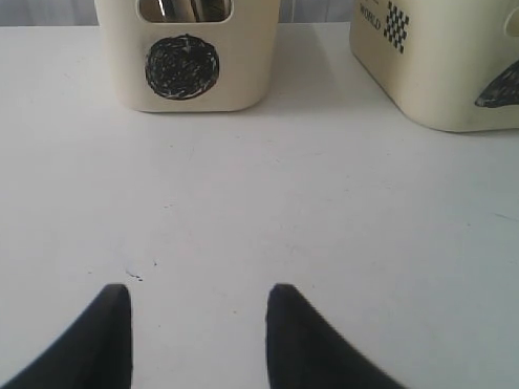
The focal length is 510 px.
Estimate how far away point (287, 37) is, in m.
0.66
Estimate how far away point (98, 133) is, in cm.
47.8
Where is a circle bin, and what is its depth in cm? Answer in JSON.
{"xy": [186, 65], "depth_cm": 46.0}
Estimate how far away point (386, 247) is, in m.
0.35
